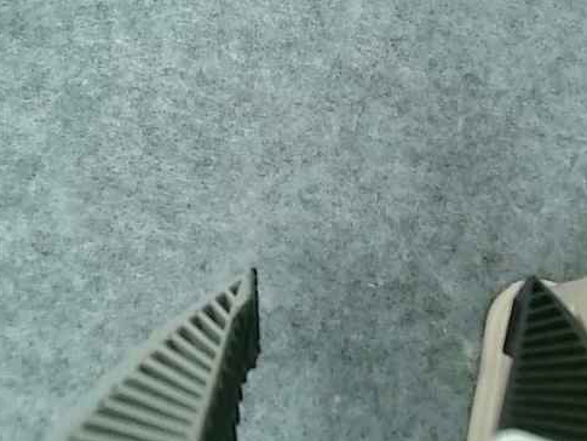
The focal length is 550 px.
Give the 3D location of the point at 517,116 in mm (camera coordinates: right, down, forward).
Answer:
(87, -40, 210)

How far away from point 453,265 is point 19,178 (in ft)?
0.499

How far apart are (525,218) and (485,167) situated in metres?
0.024

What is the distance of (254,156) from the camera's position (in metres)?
0.196

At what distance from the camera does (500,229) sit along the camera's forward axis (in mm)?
201

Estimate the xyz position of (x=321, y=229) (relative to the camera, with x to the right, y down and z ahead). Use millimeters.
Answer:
(10, 3, 194)

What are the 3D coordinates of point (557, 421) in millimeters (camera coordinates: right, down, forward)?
(41, 31, 85)

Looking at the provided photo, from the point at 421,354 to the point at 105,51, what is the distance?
15.4 cm

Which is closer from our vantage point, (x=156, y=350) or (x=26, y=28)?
(x=156, y=350)

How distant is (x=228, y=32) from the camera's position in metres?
0.204

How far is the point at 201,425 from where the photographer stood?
0.285 feet

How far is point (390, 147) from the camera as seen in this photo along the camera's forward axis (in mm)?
202

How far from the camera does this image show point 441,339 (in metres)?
0.192

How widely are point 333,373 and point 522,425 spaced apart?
10.7cm

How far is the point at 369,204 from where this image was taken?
198 mm

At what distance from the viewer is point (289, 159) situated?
198 mm

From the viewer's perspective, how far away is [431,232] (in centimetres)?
19.8

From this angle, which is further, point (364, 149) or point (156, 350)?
point (364, 149)

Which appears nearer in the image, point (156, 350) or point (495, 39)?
point (156, 350)

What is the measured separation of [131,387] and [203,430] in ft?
0.049
